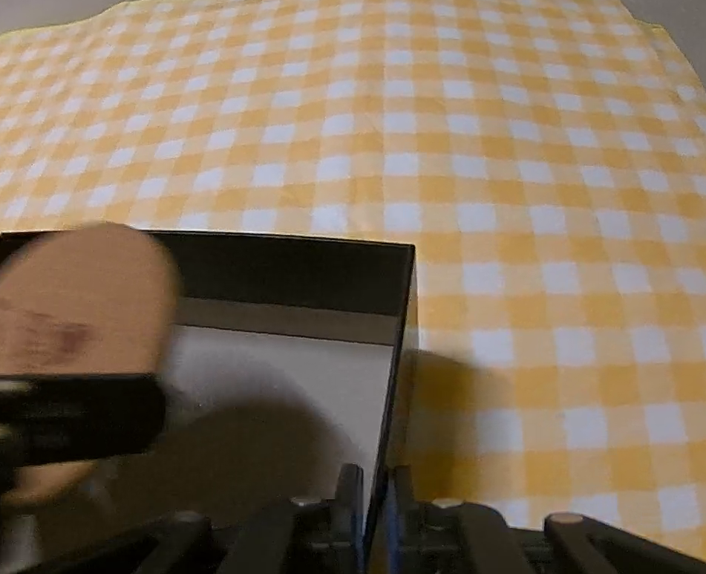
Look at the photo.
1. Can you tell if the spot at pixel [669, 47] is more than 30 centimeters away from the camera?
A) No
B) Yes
B)
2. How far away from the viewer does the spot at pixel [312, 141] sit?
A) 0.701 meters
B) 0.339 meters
B)
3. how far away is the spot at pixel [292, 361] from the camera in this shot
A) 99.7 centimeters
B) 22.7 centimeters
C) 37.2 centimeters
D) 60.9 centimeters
B)
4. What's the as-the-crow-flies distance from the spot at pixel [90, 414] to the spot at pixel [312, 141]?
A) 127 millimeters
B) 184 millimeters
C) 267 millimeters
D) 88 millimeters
C)
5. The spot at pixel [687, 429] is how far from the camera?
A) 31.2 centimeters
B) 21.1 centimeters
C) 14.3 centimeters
B)
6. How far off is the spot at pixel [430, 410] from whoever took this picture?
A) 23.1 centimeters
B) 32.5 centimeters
A)
